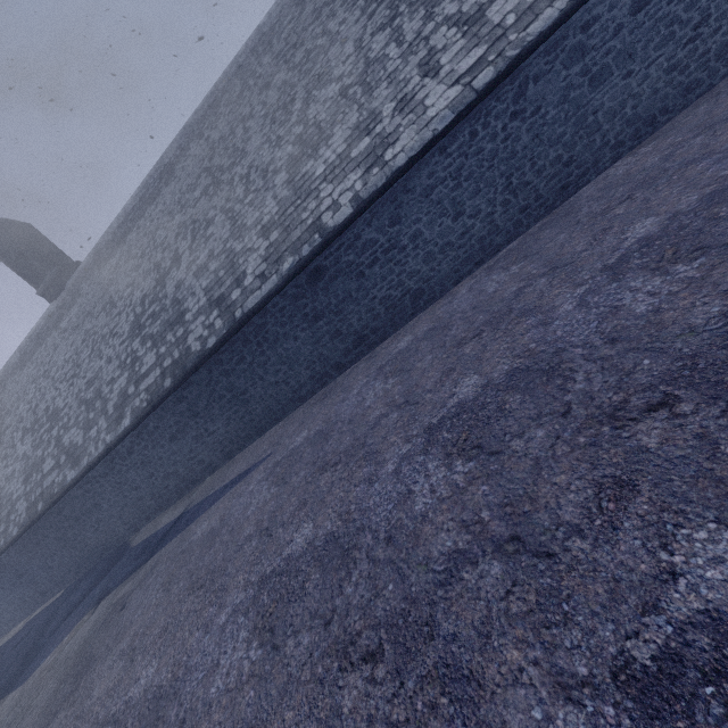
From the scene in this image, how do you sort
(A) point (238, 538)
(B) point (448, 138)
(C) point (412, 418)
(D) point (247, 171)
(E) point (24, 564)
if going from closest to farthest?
1. (C) point (412, 418)
2. (A) point (238, 538)
3. (B) point (448, 138)
4. (D) point (247, 171)
5. (E) point (24, 564)

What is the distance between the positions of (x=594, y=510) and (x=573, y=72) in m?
8.14

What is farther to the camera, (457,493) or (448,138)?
(448,138)

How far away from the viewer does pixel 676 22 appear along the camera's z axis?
654 cm

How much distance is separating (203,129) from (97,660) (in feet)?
50.1

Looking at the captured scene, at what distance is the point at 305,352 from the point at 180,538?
19.0 ft

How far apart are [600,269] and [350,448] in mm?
4746

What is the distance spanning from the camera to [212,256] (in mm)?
10547

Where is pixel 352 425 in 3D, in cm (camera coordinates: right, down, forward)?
(-23, 121, 711)

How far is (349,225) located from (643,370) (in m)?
6.55

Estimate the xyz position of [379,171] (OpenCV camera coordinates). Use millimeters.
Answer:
(333, -4180, 7891)

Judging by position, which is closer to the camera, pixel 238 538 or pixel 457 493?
pixel 457 493

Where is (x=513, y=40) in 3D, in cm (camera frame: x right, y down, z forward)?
(280, -606, 682)

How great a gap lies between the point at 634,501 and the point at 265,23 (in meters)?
15.9

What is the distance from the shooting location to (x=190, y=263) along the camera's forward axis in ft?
36.4

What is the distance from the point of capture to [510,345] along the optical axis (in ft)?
17.5

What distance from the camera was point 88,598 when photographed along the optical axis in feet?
37.4

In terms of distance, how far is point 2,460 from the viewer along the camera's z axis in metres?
15.8

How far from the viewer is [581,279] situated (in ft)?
17.3

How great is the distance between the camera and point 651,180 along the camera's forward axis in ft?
19.6

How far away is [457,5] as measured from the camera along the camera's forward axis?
7.68 meters

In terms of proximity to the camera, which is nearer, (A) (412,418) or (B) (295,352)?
(A) (412,418)

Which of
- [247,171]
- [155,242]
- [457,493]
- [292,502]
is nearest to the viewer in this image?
[457,493]
